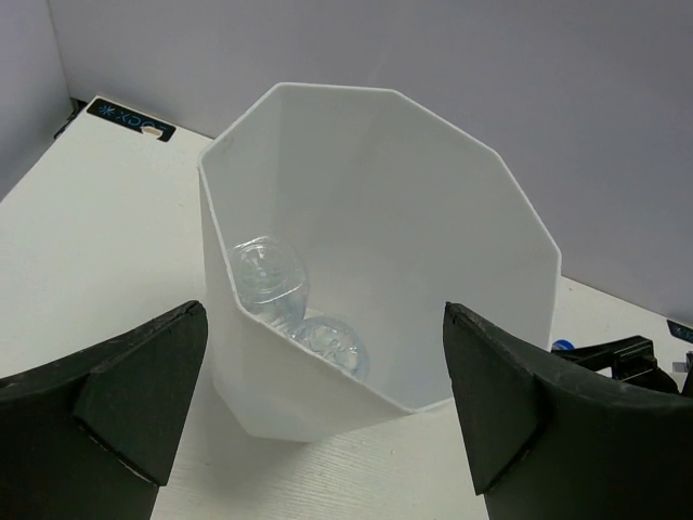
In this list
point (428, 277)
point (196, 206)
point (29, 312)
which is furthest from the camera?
point (196, 206)

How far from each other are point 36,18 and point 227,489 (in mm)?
548

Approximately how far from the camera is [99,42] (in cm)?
51.4

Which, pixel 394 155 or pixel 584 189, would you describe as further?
pixel 584 189

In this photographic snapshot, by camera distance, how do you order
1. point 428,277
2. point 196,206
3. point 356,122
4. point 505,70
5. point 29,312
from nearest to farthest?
point 356,122 → point 428,277 → point 29,312 → point 505,70 → point 196,206

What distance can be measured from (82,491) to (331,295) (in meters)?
0.388

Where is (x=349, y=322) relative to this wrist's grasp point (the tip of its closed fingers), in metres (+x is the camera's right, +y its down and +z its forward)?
(0.018, 0.049, 0.333)

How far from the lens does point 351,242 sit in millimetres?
392

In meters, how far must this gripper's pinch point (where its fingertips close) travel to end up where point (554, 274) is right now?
0.173

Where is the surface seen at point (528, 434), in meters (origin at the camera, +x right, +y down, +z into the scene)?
(0.037, 0.033, 0.081)

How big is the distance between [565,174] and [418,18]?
10.86 inches

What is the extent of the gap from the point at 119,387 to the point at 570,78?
0.512 meters

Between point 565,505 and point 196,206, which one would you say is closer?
point 565,505

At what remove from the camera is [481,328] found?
0.114 meters

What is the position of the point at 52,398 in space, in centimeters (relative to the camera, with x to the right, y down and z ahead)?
(-4.8, 2.2, 7.1)

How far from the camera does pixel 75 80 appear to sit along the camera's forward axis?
565 mm

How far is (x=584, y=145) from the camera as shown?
50.5cm

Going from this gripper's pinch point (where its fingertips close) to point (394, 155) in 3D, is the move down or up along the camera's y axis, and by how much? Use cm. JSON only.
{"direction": "up", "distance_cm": 10.0}

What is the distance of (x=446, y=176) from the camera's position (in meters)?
0.320

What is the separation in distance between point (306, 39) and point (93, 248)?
0.329 meters

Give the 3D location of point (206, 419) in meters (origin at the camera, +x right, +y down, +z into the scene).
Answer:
(-0.129, 0.152, 0.414)

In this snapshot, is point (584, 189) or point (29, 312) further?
point (584, 189)

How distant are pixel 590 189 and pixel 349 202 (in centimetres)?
37.7

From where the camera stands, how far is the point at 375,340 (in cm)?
45.3

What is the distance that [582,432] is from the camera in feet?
0.209

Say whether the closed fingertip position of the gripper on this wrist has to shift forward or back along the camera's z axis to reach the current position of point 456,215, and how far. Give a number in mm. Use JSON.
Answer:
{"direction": "forward", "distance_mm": 177}

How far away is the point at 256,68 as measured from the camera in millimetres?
504
